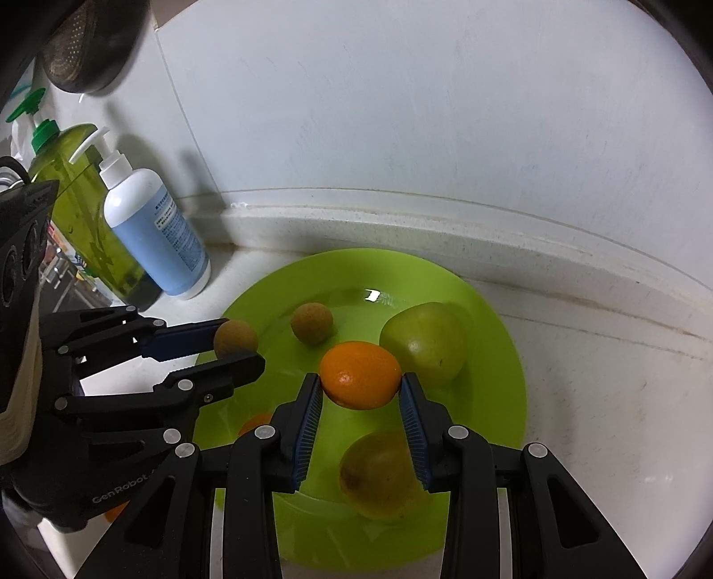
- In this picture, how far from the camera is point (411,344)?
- 5.4in
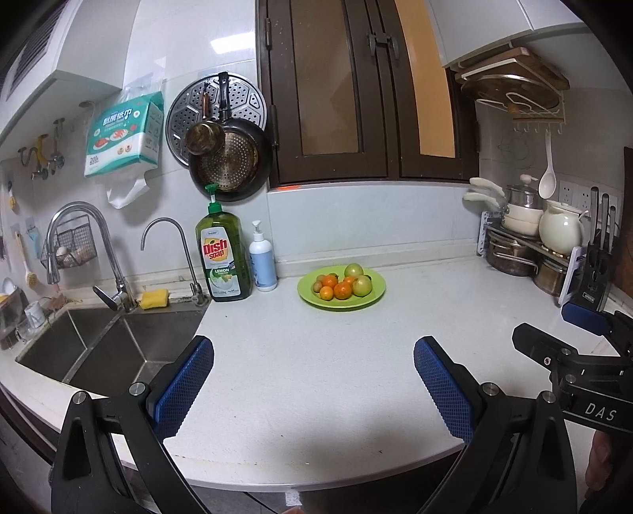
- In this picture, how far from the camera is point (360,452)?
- 9.0in
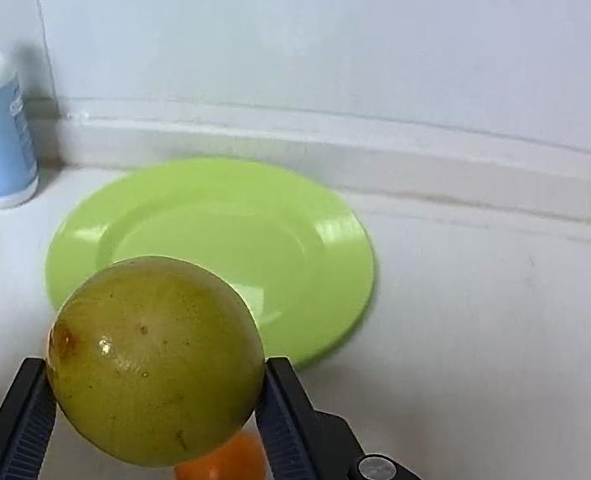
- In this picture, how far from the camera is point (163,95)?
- 16.4in
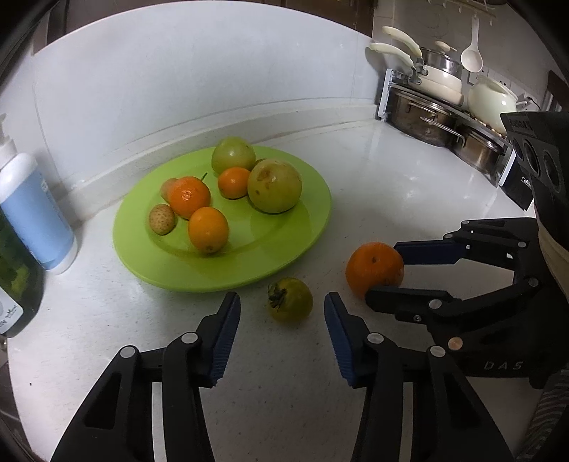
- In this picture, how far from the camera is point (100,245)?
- 6.9in
